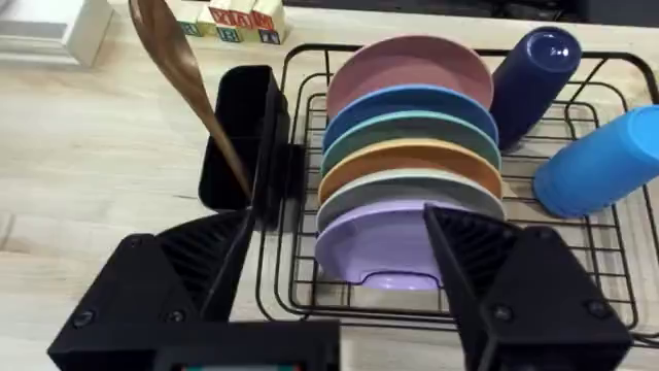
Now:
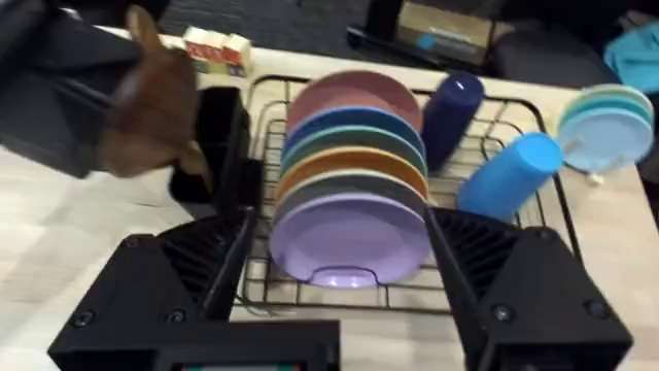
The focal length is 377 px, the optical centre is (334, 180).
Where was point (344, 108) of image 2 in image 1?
[395, 88]
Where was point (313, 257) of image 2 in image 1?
[366, 260]
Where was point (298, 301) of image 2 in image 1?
[349, 305]
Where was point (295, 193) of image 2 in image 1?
[337, 194]
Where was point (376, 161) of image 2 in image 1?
[433, 154]
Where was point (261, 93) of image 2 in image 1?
[298, 62]
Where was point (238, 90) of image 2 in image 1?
[270, 69]
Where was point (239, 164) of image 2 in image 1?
[275, 155]
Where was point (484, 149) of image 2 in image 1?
[569, 117]
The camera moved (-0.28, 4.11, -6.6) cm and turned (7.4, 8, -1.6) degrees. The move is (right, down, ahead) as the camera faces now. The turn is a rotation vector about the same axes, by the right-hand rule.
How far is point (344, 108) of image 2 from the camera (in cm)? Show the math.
Same point in image 1: (395, 88)
Lens distortion: small
With the camera's turn undone = (395, 88) rotated by (-7.4, -8, 1.6) degrees = (343, 140)
Disparity in y = 140 - 108 = 32 px
Pixels from centre = 140 - 180 = -40 px
Depth = (focal length * move down - pixels from centre * move ahead) / disparity = (377 * 4.11 - (-40) * (-6.6)) / 32 = (1549.47 - 264) / 32 = 1285.47 / 32 = 40.2 cm
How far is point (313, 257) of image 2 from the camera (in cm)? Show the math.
Same point in image 1: (366, 260)
Lens distortion: small
With the camera's turn undone = (366, 260) rotated by (-7.4, -8, 1.6) degrees = (310, 313)
Disparity in y = 313 - 257 = 56 px
Pixels from centre = 313 - 180 = 133 px
Depth = (focal length * move down - pixels from centre * move ahead) / disparity = (377 * 4.11 - 133 * (-6.6)) / 56 = (1549.47 - (-877.8)) / 56 = 2427.27 / 56 = 43.3 cm
